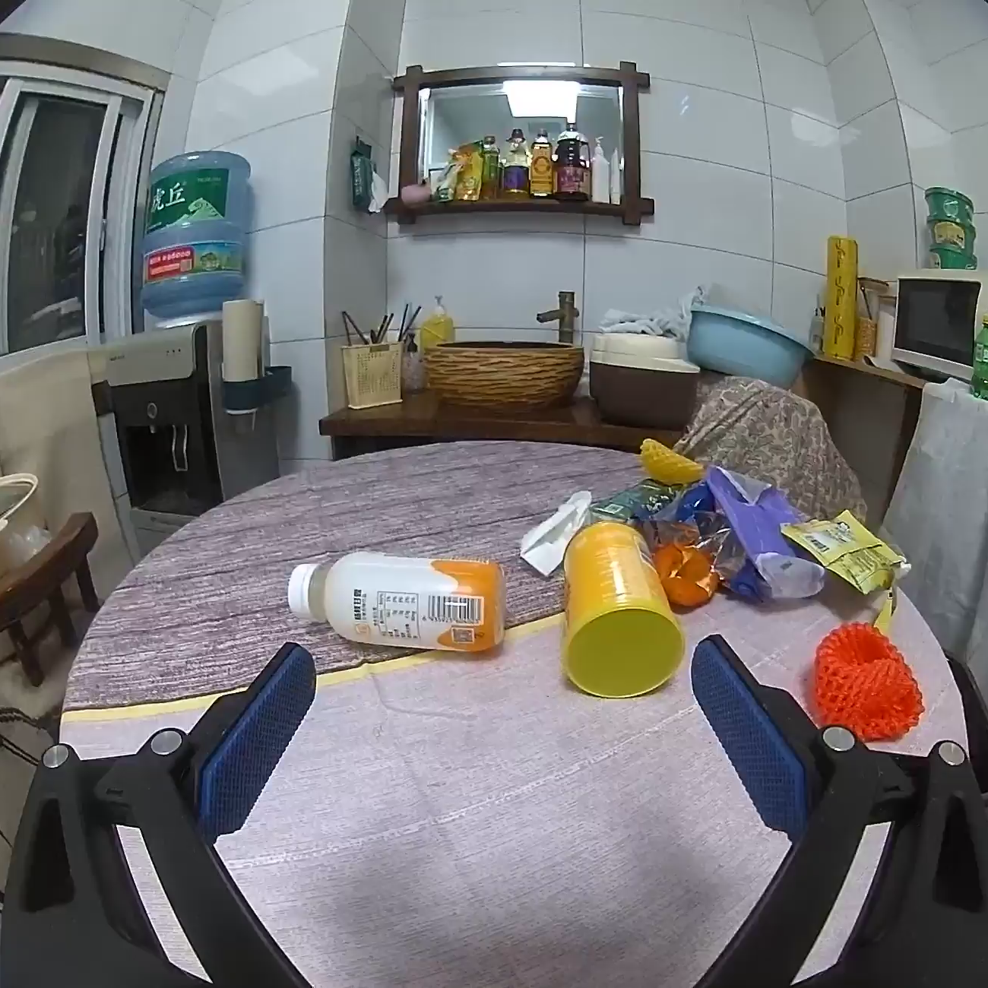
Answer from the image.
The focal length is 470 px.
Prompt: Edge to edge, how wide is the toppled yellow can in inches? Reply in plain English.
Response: Around 2.4 inches across.

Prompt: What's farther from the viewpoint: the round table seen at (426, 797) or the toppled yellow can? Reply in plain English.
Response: That's the toppled yellow can.

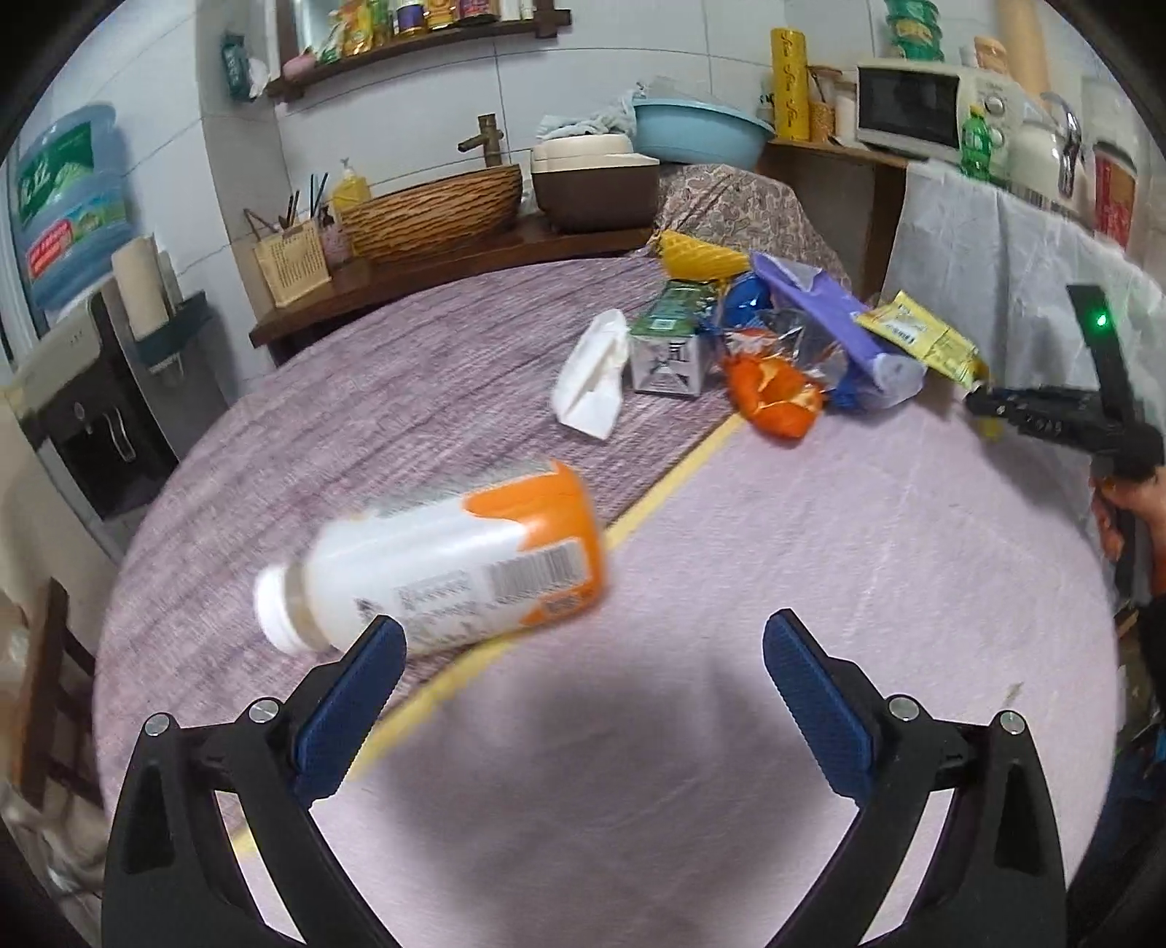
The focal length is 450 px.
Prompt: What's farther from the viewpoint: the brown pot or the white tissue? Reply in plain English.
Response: That's the brown pot.

